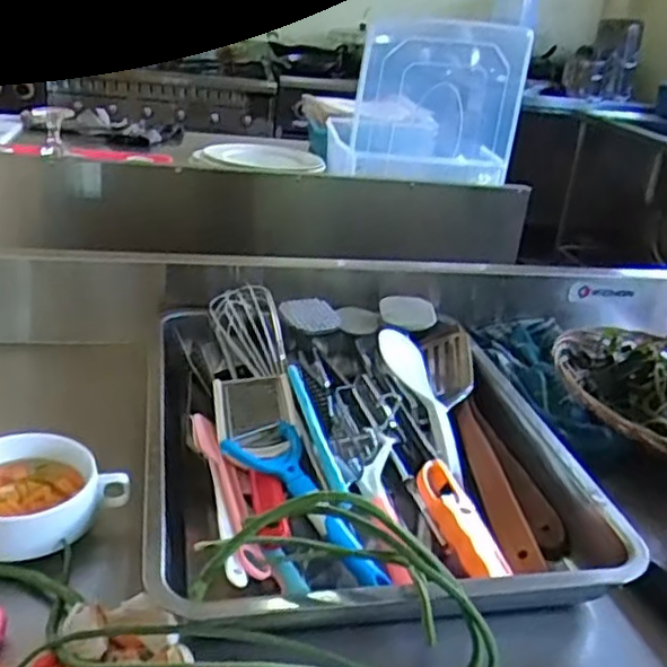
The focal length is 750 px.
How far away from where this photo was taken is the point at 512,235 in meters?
1.37

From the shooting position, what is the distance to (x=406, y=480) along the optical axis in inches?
24.06

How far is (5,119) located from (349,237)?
3.008 ft

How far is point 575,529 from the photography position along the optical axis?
0.62 meters

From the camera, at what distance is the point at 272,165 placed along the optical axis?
1391 mm

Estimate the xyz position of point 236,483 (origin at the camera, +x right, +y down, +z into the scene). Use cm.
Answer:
(-7.4, 11.4, 57.5)

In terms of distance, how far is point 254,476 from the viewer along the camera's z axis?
0.57 meters

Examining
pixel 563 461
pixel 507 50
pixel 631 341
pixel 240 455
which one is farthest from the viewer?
pixel 507 50

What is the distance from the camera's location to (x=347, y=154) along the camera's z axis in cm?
128.6

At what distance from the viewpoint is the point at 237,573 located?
18.82 inches

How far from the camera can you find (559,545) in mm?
584

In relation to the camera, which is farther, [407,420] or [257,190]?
[257,190]

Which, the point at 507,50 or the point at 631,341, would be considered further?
the point at 507,50

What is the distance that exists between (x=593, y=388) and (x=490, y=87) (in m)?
0.70

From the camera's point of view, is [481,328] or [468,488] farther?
[481,328]

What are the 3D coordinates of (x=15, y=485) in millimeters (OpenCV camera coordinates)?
(-237, 113, 562)

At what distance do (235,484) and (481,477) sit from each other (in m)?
0.21

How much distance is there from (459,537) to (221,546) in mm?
179

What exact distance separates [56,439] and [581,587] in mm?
384

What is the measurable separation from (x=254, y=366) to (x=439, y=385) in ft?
0.65

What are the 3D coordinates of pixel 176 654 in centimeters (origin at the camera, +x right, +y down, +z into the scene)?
(-8.9, 18.2, 43.1)

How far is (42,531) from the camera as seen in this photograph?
1.699ft

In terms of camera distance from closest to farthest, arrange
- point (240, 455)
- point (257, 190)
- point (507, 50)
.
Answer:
point (240, 455) < point (507, 50) < point (257, 190)
